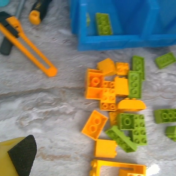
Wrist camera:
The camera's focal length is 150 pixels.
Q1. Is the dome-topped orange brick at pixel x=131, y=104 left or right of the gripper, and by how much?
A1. 5.3 centimetres right

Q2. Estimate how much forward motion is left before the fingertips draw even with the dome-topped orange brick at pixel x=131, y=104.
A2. 19.1 centimetres

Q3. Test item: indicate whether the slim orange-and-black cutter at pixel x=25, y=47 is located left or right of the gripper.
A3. left

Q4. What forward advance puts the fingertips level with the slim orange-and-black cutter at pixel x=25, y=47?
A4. 22.4 centimetres

